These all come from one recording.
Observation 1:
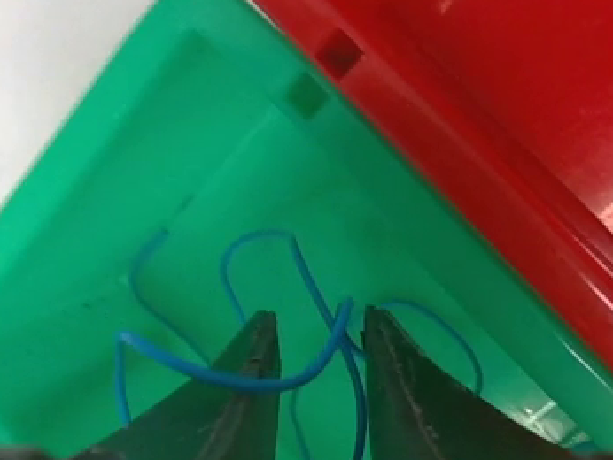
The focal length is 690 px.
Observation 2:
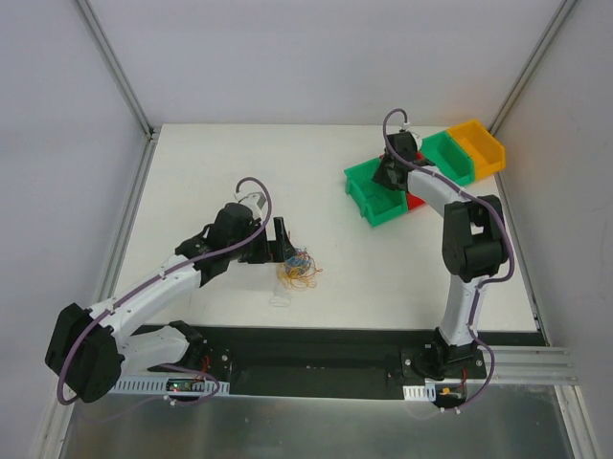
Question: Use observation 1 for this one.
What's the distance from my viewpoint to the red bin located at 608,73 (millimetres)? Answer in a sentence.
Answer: The red bin located at 608,73 lies at roughly 174 mm from the camera.

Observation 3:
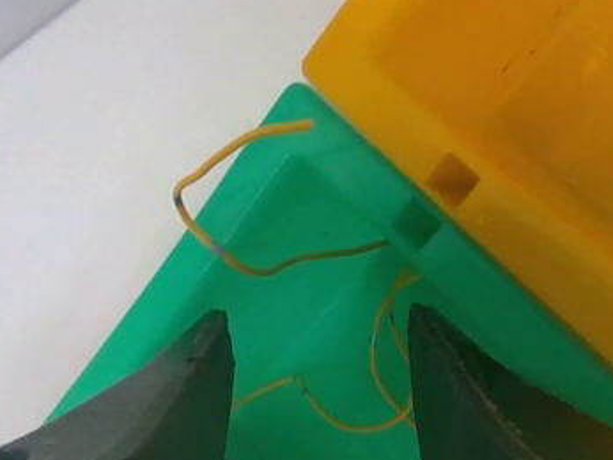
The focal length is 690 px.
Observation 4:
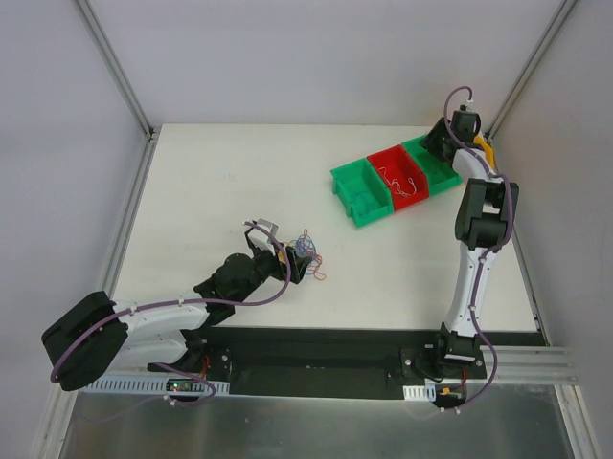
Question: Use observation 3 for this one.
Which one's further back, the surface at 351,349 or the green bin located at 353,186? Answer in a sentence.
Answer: From the camera's viewpoint, the farther of the surface at 351,349 and the green bin located at 353,186 is the surface at 351,349.

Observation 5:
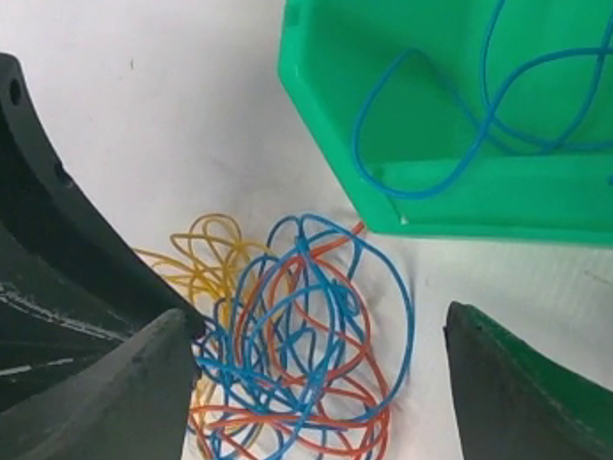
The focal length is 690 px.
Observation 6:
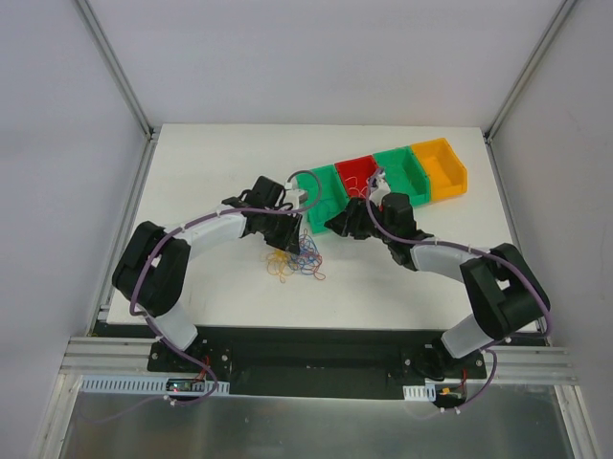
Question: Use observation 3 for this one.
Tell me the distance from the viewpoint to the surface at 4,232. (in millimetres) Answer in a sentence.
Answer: The camera is separated from the surface at 4,232 by 282 mm.

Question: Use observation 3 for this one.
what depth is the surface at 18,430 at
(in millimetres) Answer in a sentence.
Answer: The distance from the camera to the surface at 18,430 is 281 mm.

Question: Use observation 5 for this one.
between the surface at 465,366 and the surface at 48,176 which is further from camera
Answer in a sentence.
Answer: Between the surface at 48,176 and the surface at 465,366, the one that lies farther from the camera is the surface at 48,176.

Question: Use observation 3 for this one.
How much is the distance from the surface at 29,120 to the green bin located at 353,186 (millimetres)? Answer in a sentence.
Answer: Going straight from the surface at 29,120 to the green bin located at 353,186 covers 185 mm.

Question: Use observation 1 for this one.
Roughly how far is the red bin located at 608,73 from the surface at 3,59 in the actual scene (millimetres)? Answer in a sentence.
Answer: The red bin located at 608,73 and the surface at 3,59 sit about 191 mm from each other.

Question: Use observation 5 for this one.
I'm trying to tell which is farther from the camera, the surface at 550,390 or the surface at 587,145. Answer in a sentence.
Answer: Of the surface at 550,390 and the surface at 587,145, the one with the larger depth is the surface at 587,145.

